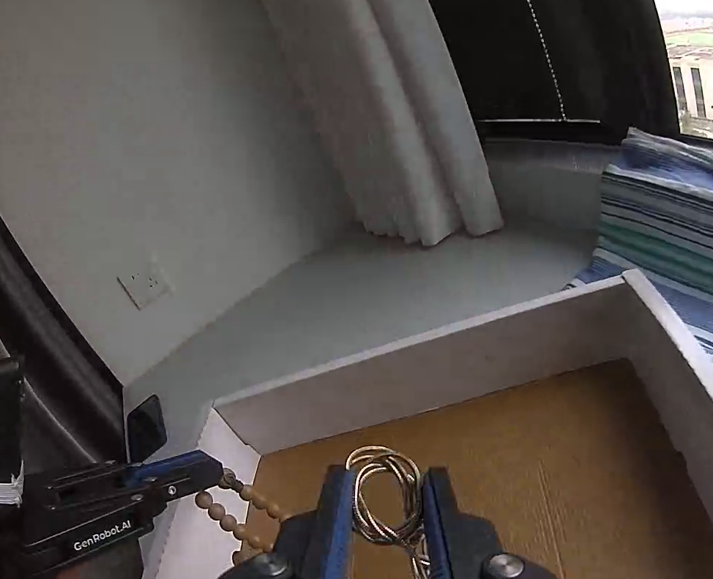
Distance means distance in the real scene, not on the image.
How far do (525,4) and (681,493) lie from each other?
0.72 m

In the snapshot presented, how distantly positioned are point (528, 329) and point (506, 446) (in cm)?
11.2

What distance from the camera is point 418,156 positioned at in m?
0.70

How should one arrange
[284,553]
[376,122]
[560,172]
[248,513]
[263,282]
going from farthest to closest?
[263,282]
[376,122]
[560,172]
[248,513]
[284,553]

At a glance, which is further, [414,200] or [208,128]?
[208,128]

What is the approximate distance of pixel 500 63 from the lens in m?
0.73

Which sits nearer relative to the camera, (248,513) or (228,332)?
(248,513)

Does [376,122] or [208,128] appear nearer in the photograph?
[376,122]

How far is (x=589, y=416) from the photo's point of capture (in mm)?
368

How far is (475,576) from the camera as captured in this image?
0.227 feet

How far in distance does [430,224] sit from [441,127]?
0.17 m

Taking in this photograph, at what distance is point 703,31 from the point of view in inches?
15.65

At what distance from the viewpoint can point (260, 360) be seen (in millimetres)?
704

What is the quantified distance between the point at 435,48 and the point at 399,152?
0.18m

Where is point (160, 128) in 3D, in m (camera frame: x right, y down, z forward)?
(-0.378, -0.322, 0.778)

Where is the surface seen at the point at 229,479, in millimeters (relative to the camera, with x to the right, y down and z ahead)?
(-82, 116, 256)

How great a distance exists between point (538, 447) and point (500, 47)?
2.255 ft

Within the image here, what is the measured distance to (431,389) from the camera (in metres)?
0.43

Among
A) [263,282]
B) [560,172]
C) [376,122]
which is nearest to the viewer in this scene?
[560,172]

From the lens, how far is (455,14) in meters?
0.73

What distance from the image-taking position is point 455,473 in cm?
38.0

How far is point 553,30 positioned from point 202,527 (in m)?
0.82

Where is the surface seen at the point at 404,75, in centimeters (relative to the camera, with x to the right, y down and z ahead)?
(6.8, -33.5, 64.0)
